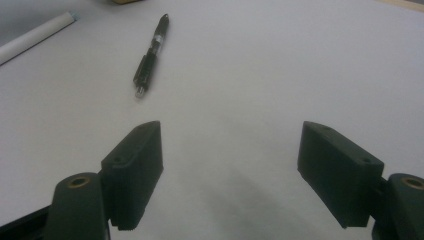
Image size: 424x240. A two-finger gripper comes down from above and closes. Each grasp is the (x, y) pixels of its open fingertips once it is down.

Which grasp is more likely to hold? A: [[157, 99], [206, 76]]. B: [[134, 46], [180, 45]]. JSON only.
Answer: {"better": "B", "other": "misses"}

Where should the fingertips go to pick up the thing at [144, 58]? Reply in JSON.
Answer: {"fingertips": [[140, 49], [170, 49]]}

